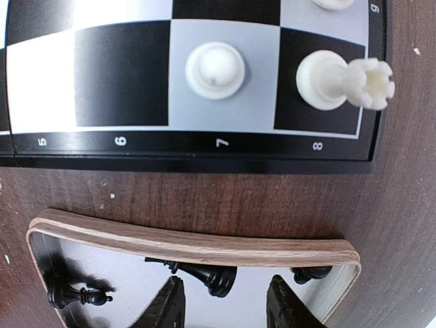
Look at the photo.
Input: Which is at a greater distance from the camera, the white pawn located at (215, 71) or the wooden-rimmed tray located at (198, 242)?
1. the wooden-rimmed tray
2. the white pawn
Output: 1.
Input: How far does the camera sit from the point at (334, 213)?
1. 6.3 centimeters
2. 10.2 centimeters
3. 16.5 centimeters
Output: 2.
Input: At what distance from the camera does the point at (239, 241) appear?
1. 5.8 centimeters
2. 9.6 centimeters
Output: 2.
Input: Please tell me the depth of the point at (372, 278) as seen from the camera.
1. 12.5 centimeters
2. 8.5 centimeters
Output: 1.
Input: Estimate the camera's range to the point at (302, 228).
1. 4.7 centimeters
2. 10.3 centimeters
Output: 2.
